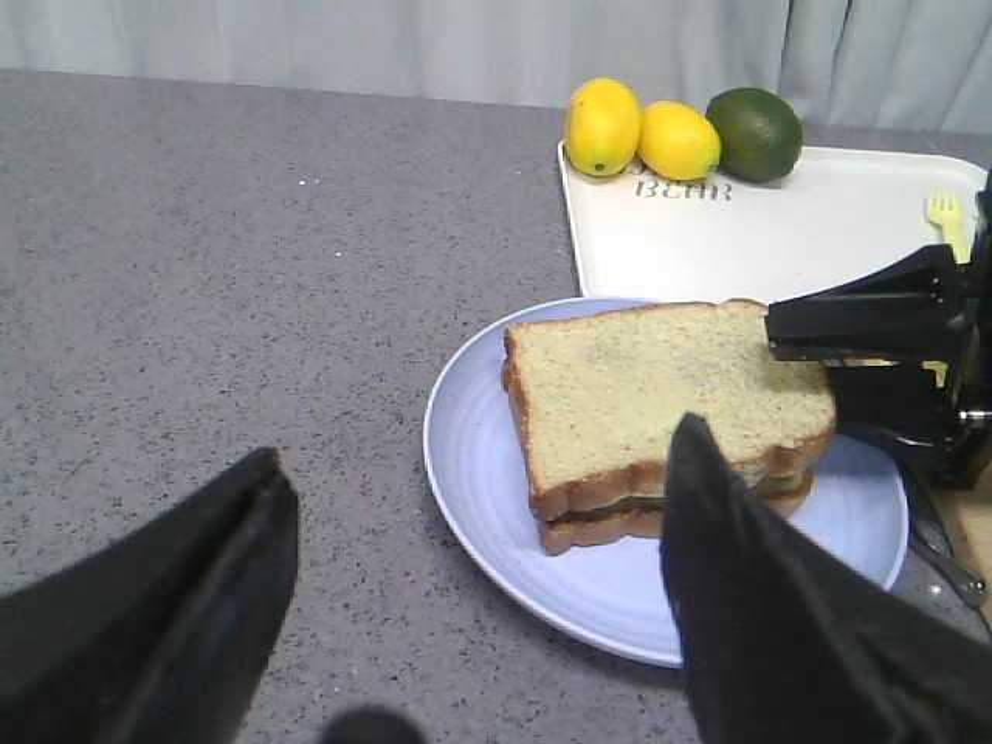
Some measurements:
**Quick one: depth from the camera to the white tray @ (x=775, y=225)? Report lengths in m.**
Roughly 0.587 meters

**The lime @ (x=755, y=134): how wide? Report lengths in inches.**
Roughly 2.4 inches

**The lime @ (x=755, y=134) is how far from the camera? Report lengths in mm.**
Roughly 604 millimeters

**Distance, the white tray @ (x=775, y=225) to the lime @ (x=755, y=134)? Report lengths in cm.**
Roughly 7.7 centimeters

